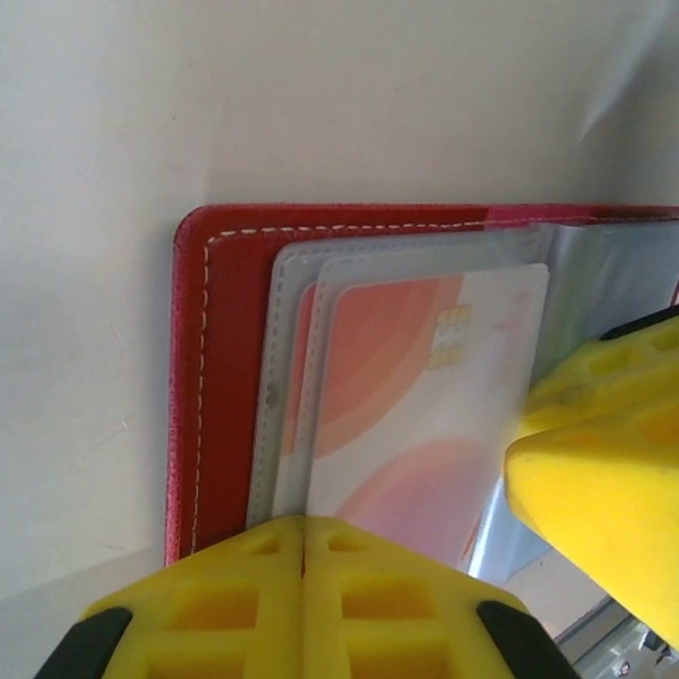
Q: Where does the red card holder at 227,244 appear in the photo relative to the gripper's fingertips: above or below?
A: The red card holder at 227,244 appears above the gripper's fingertips in the photo.
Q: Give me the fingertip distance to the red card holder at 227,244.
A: That's about 53 millimeters.
